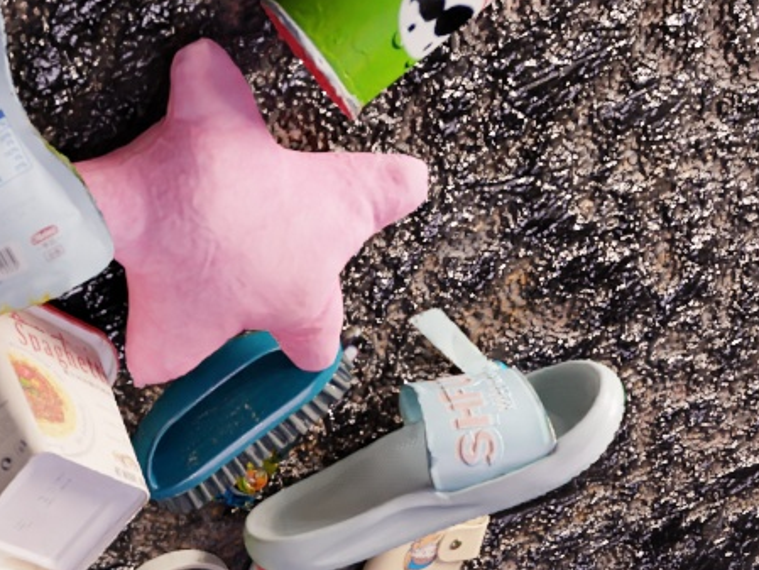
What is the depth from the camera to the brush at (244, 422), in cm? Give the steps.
Opposite edges: (149, 496), (354, 347)
Real size parallel to the image plane ≈ 14.2 cm
Size in the image = √((354 - 149)² + (496 - 347)²) = 253 px
Focal length ≈ 1550 px
Distance = focal length · real size / size in the image = 1550 · 14.2 / 253 = 87.0 cm
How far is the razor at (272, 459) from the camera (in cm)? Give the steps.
Opposite edges: (360, 345), (224, 507)
Real size parallel to the image plane ≈ 12.6 cm
Size in the image = √((360 - 224)² + (507 - 345)²) = 212 px
Distance = focal length · real size / size in the image = 1550 · 12.6 / 212 = 92.1 cm
